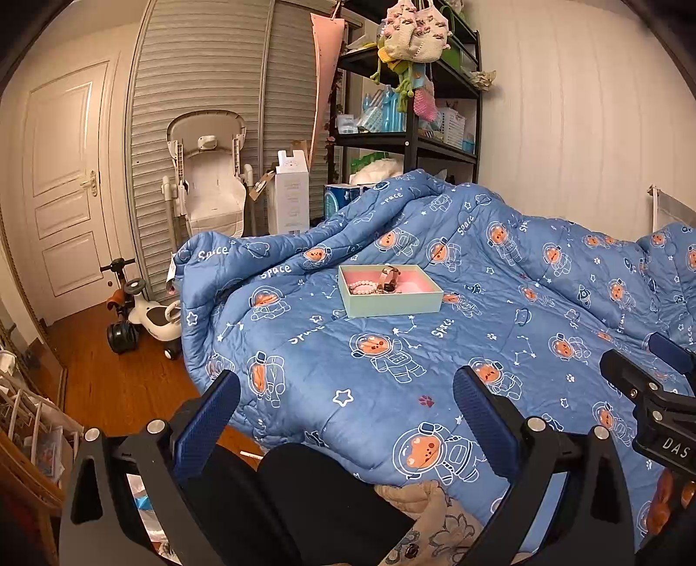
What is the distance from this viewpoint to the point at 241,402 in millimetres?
427

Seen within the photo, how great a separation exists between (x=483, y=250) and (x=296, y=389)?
2.080ft

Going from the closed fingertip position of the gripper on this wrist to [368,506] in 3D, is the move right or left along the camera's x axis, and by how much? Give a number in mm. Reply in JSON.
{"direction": "right", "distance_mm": 24}

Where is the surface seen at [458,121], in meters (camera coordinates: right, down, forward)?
(0.601, -0.934, 1.140)

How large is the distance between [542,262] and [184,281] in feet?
3.016

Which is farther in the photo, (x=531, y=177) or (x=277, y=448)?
(x=531, y=177)

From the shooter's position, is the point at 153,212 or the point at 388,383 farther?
the point at 153,212

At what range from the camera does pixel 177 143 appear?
1.051 meters

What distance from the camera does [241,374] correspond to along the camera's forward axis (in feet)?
1.407

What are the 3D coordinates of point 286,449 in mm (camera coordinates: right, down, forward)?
(-88, 225, 330)

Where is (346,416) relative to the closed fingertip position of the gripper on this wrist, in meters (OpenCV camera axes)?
(-0.001, 0.120, 0.180)

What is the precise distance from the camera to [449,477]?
0.743 feet

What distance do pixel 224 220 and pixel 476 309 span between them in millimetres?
1297

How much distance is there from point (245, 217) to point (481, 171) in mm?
1485

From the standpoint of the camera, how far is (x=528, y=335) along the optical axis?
0.470 m

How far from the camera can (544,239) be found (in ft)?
2.079

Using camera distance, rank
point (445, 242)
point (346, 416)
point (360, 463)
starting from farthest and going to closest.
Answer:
point (445, 242)
point (346, 416)
point (360, 463)

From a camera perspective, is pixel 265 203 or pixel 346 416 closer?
pixel 346 416

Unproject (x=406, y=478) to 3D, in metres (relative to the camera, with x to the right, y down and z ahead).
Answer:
(0.064, 0.204, 0.238)

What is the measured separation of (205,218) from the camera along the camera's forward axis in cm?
122.6

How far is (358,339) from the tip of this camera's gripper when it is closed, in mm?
323

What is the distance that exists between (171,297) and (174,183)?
2.365 ft

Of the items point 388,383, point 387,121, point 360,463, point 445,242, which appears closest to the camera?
point 360,463

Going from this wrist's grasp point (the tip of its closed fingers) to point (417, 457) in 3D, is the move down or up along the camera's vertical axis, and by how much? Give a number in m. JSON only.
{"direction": "down", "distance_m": 0.152}

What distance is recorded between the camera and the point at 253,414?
16.52 inches

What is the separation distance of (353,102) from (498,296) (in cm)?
204.0

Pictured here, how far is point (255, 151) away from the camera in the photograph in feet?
4.969
